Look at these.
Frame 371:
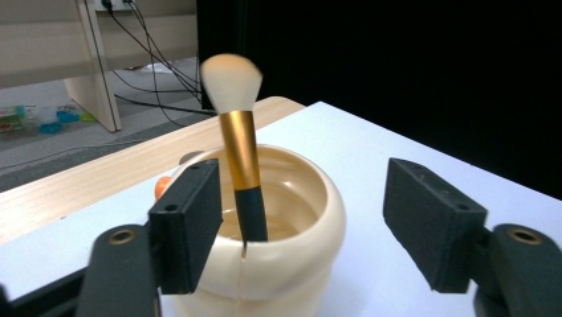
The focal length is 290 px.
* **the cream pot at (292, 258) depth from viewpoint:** 0.129 m
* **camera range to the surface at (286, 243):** 0.129 m
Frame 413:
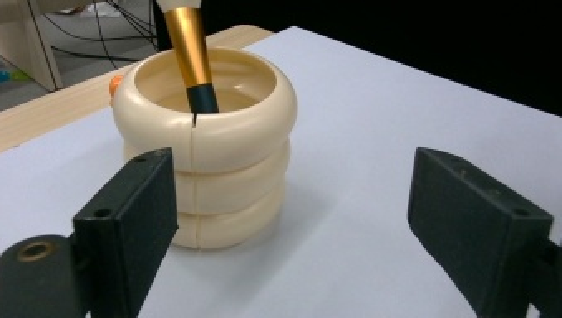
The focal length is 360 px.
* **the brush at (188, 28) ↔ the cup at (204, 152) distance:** 0.083 m
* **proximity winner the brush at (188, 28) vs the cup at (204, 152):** the cup
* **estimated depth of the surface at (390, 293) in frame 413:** 0.224 m
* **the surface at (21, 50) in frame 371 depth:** 1.182 m
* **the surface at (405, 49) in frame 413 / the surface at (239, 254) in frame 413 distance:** 0.737 m
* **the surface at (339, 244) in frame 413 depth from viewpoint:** 0.247 m
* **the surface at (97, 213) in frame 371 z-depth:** 0.256 m
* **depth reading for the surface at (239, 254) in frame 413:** 0.232 m
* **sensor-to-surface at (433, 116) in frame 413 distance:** 0.387 m
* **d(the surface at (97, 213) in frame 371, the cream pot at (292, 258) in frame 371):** 0.212 m
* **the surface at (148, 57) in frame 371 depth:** 1.594 m
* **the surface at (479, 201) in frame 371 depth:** 0.335 m
